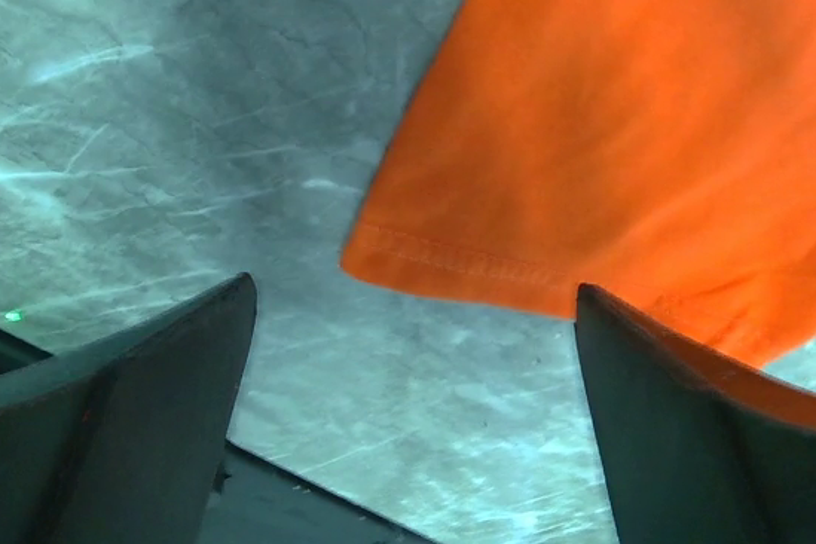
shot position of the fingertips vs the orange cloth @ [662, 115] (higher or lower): Lower.
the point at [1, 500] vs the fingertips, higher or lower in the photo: Lower.
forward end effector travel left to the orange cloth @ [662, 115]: 32 mm.
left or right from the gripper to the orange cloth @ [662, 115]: Right.
